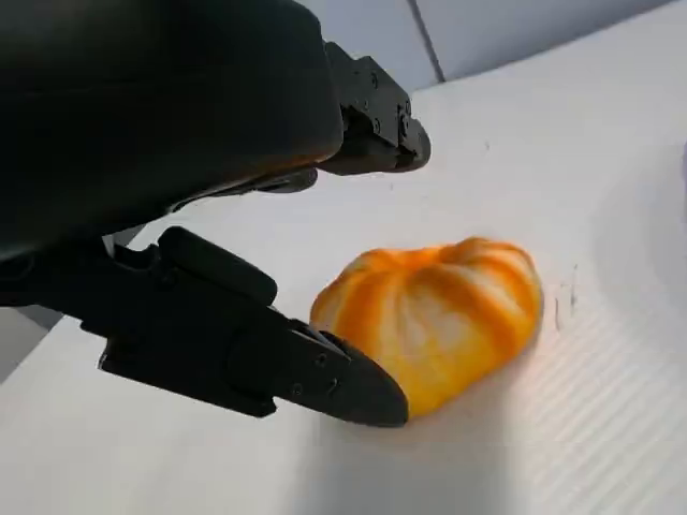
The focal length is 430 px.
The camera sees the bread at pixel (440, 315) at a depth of 16.3 centimetres.
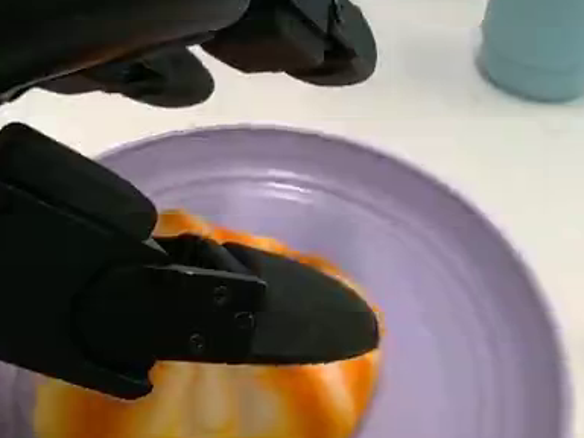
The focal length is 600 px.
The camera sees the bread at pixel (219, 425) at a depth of 16.1 centimetres.
